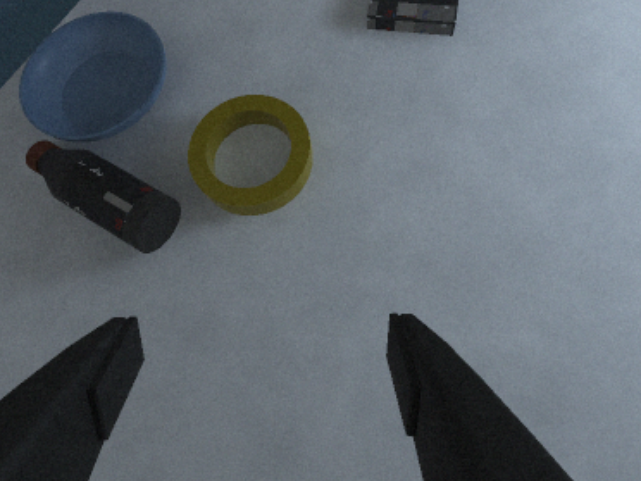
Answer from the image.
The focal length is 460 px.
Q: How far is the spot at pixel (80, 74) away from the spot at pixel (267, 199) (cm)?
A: approx. 25.4 centimeters
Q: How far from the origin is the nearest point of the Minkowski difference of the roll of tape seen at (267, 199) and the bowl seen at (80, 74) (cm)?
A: approx. 4.8 centimeters
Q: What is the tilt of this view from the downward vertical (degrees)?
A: approx. 17 degrees
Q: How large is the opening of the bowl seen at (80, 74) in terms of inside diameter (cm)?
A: approx. 13.8 centimeters
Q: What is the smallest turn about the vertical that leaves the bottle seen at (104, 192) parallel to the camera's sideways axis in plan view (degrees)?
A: approx. 30 degrees
